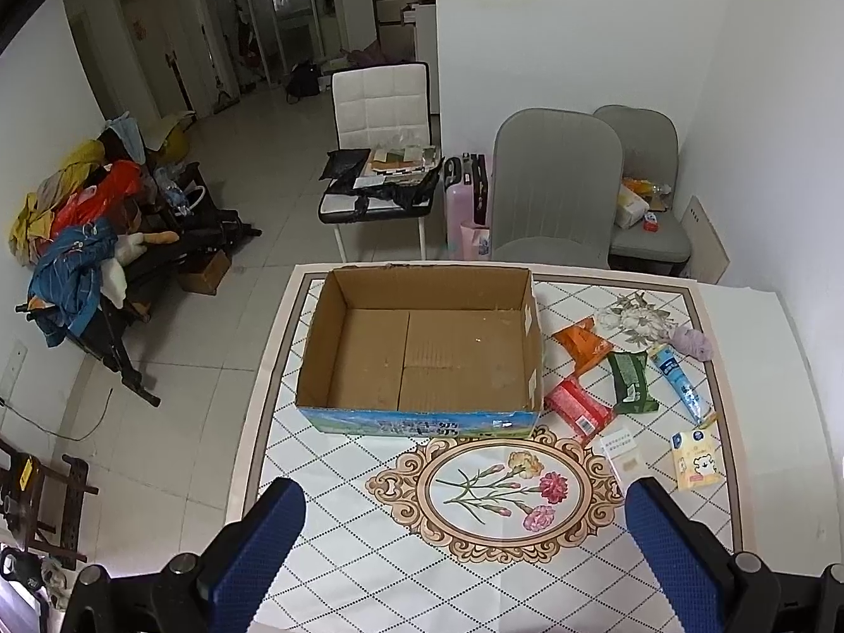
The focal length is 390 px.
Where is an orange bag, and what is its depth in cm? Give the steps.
Location: (585, 348)
Endpoints: (573, 324), (596, 365)
Size in the image = sqrt((596 - 573)^2 + (365 - 324)^2) = 47 px
Physical size ≈ 7.7 cm
Depth = focal length * physical size / size in the image = 390 * 7.7 / 47 = 63.9 cm
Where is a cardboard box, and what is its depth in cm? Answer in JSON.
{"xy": [409, 350], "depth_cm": 59.1}
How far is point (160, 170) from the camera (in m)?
1.349
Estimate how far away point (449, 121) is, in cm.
114.3
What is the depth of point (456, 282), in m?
0.597
